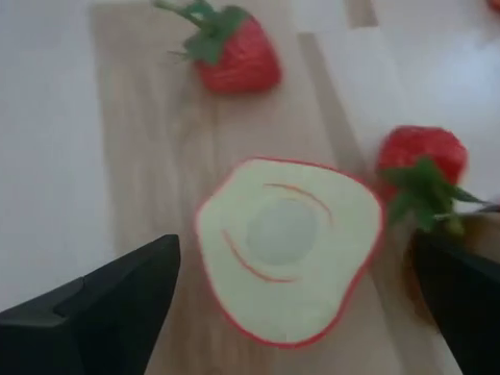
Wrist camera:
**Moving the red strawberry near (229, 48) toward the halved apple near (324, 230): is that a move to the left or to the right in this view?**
right

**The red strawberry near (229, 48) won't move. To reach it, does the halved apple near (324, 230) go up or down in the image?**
up

